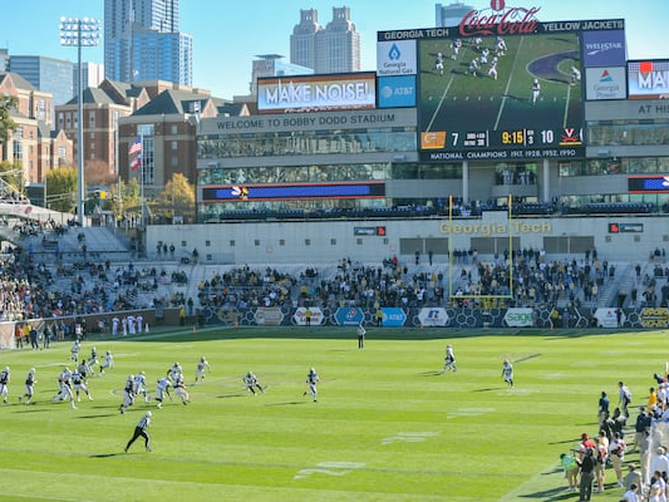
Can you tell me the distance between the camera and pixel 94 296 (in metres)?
74.4

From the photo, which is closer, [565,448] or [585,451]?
[585,451]

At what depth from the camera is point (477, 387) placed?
4122cm

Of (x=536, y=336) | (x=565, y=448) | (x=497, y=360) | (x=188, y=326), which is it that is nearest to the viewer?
(x=565, y=448)

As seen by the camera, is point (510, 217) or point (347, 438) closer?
point (347, 438)

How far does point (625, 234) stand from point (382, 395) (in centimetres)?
4300

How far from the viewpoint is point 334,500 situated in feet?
80.5

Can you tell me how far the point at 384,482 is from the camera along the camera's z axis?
26.1 m

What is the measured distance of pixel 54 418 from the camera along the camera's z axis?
118ft

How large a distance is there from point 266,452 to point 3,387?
552 inches

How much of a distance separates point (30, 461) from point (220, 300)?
47.1 meters

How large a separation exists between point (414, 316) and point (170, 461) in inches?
1670

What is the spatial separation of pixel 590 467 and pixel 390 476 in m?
5.02

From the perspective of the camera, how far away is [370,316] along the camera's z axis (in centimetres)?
7122

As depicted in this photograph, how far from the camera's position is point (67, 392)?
1531 inches

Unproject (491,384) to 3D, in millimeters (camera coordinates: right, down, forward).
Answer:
(5941, 5063, 41730)

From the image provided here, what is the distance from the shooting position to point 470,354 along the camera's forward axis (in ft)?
171

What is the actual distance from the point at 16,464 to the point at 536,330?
42241 mm

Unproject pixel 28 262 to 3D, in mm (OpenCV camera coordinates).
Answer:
(-21577, 841, 77247)

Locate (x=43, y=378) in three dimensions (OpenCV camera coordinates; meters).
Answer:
(-12.29, 5.38, 46.29)

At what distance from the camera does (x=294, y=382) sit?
43609mm

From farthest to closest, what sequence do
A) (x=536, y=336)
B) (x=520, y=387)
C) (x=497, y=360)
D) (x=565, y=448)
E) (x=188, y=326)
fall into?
(x=188, y=326), (x=536, y=336), (x=497, y=360), (x=520, y=387), (x=565, y=448)

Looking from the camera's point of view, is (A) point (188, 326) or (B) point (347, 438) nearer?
(B) point (347, 438)
